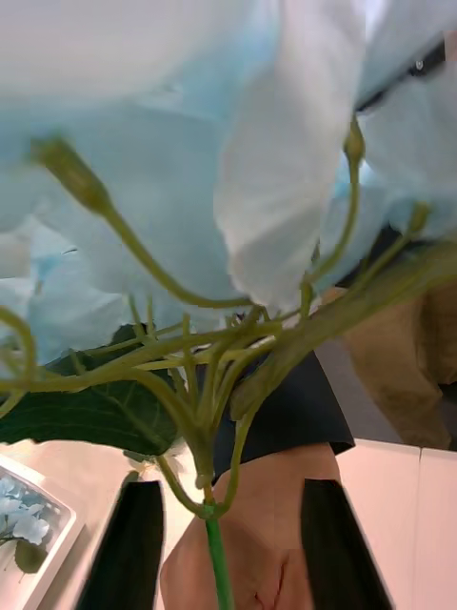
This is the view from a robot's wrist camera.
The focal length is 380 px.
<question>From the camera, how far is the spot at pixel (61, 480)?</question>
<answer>66.9 cm.</answer>
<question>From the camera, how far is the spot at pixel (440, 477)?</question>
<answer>41.0 cm.</answer>
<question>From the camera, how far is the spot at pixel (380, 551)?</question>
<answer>39.0 cm.</answer>
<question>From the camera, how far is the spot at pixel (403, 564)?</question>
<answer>37.5 cm.</answer>
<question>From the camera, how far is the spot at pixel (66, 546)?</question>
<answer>53.4 cm.</answer>
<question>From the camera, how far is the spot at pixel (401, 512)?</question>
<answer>40.6 cm.</answer>
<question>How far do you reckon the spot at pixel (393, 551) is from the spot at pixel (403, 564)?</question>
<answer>1.3 cm.</answer>
